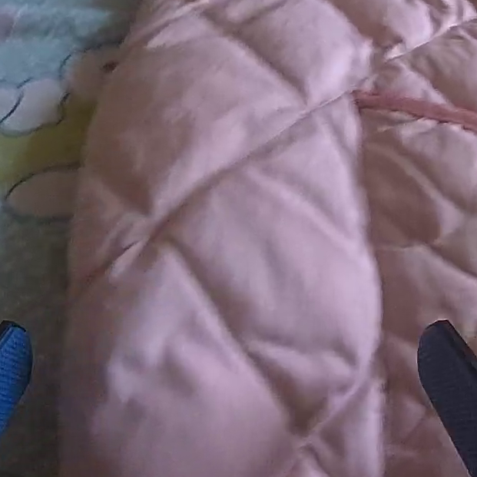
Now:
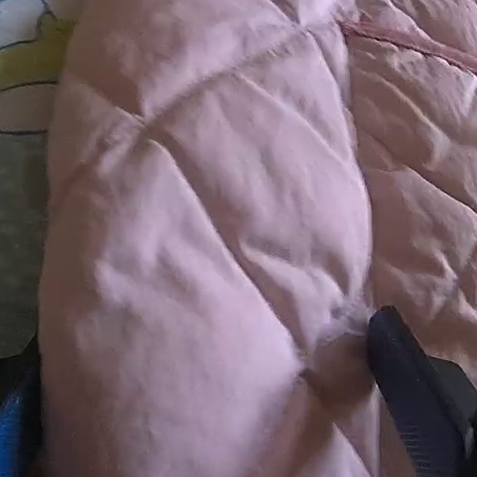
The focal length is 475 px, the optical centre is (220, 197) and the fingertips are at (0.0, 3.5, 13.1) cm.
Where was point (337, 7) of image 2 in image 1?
[349, 76]
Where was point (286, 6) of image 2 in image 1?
[296, 84]
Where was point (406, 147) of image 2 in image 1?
[414, 223]
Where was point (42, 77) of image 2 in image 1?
[66, 161]
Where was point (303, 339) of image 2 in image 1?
[304, 418]
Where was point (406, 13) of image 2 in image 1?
[420, 74]
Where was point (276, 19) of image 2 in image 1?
[283, 102]
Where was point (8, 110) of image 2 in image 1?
[35, 196]
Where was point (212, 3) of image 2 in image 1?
[220, 91]
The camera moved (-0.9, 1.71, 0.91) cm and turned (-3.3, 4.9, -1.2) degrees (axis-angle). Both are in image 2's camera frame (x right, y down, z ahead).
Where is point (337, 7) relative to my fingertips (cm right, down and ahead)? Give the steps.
In image 1: (349, 76)
Lens distortion: too large to triangulate
Depth ~ 17.0 cm
Right of the camera ~ 4.5 cm
Down from the camera ~ -7.4 cm
Offset = (right, down, depth) - fingertips = (4.5, -7.4, 17.0) - (0.0, 3.5, 13.1) = (4.5, -10.9, 3.9) cm
Between the fingers? no
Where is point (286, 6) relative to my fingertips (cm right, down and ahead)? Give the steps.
In image 1: (296, 84)
Lens distortion: too large to triangulate
Depth ~ 15.3 cm
Right of the camera ~ 2.3 cm
Down from the camera ~ -6.6 cm
Offset = (right, down, depth) - fingertips = (2.3, -6.6, 15.3) - (0.0, 3.5, 13.1) = (2.3, -10.1, 2.2) cm
Between the fingers? no
